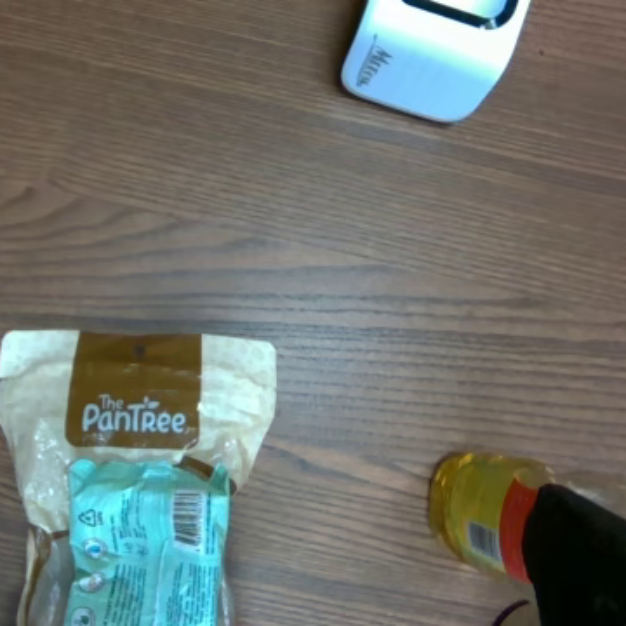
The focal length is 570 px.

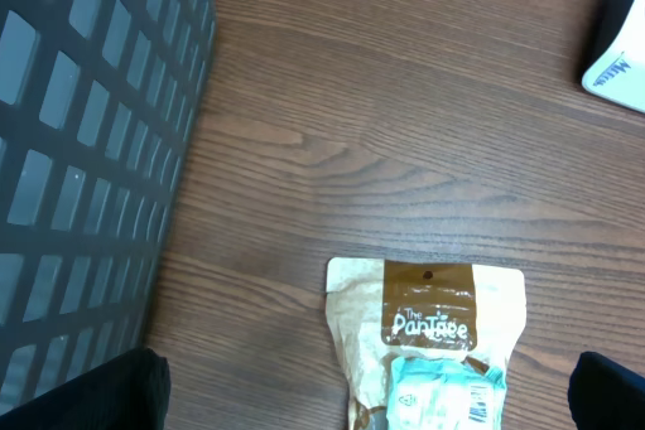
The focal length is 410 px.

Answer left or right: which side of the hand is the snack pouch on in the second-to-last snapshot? left
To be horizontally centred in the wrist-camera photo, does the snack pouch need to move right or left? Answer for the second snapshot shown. left
